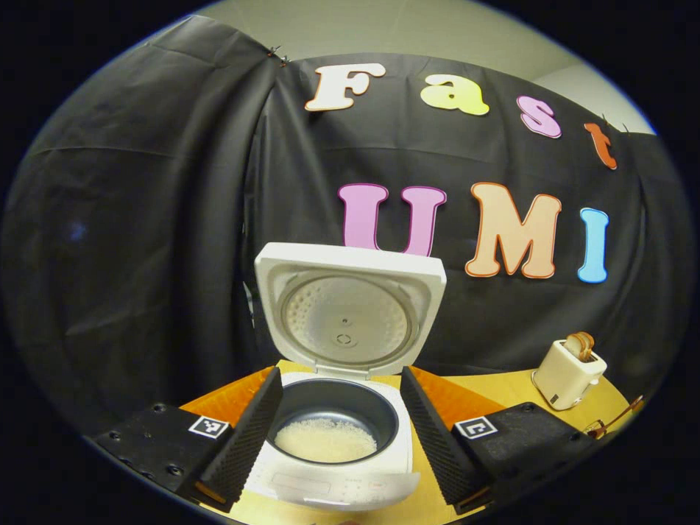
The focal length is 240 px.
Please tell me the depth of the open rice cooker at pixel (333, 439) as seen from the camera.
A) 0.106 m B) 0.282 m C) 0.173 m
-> B)
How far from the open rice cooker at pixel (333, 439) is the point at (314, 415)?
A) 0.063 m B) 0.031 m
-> A)
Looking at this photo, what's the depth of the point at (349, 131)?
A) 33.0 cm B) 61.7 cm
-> B)
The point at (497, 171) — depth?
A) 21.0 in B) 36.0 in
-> A)
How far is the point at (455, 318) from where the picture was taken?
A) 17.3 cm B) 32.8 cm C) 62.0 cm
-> C)
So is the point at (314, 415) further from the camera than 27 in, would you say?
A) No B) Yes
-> A)
